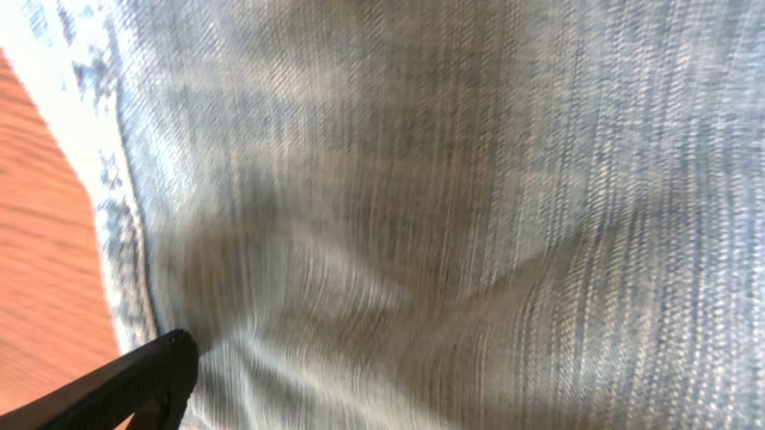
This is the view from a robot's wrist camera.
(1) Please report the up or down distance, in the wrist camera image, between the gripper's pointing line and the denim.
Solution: Go 3.3 cm up.
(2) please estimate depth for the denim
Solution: The depth is 10.3 cm.
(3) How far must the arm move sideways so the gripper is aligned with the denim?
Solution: 1.2 cm to the right, more or less.
